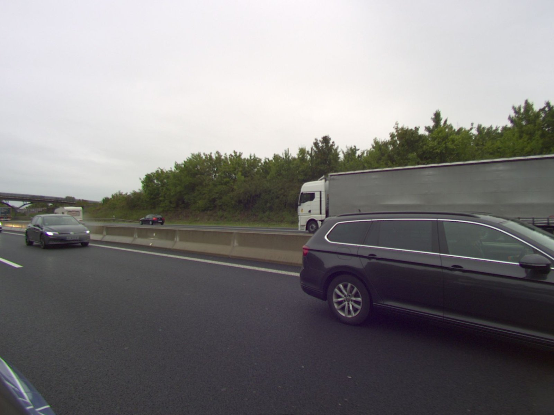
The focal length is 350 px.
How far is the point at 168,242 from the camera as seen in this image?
1398 centimetres

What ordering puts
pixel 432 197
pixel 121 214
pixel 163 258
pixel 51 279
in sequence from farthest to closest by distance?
pixel 121 214
pixel 432 197
pixel 163 258
pixel 51 279

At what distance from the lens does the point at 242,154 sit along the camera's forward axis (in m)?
52.3

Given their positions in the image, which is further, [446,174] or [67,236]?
[446,174]

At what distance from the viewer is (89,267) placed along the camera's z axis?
978 centimetres

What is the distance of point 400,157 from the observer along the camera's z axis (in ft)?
114

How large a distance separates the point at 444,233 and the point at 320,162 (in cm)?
3854

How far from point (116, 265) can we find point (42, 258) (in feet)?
13.6

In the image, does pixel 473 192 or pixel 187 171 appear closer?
pixel 473 192

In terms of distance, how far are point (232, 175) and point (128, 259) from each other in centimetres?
4078

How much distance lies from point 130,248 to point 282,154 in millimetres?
33605

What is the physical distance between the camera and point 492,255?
3.44 m

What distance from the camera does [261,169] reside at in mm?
49901

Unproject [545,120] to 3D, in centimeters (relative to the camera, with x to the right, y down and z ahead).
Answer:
(2266, -715, 2843)

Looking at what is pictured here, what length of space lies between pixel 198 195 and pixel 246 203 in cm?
1198

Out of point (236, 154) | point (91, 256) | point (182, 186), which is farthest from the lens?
point (182, 186)

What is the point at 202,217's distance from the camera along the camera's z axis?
5202 cm

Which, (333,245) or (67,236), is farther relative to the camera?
(67,236)

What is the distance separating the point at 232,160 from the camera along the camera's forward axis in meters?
54.8

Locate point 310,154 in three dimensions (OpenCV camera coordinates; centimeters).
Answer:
(446, -677, 4523)

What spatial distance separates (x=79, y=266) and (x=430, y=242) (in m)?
9.31

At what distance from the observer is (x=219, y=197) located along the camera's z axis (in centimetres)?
5136

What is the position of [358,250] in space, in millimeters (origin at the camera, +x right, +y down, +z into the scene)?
(1050, 536, 4400)
